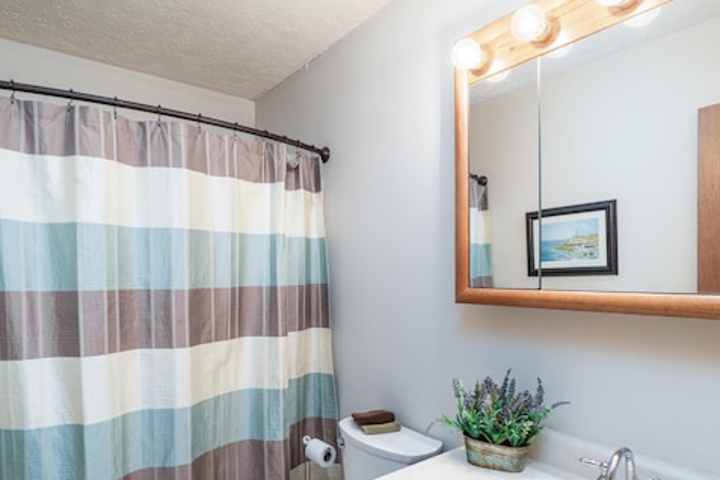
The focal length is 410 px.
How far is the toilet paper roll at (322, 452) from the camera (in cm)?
167.6
